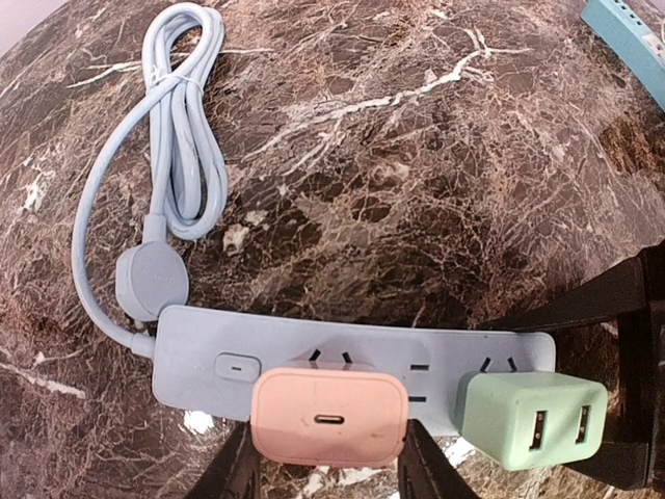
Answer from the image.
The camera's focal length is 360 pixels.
Input: Listing them right to left as the camera sees them, which should I name first, the pink plug at x=327, y=415 or the green USB plug at x=529, y=415?
Output: the green USB plug
Input: Sweeping the gripper from the image's left edge toward its right edge, which object does it meet first, the green USB plug at x=529, y=415 or the light blue power strip at x=209, y=348?
Output: the light blue power strip
Input: If the camera's view of one object were obstructed by the other after lining them up, which would be doing the obstructing, the light blue power strip at x=209, y=348 or the green USB plug at x=529, y=415?
Output: the green USB plug
Input: If the camera focused exactly on the pink plug at x=327, y=415, would the light blue power strip at x=209, y=348 be blurred because it lies in front of the focus or behind the focus?
Output: behind the focus
Input: In a left-right mirrored copy of the photo, which side of the pink plug at x=327, y=415 is the light blue power strip at x=209, y=348 on, right or left?
Output: right
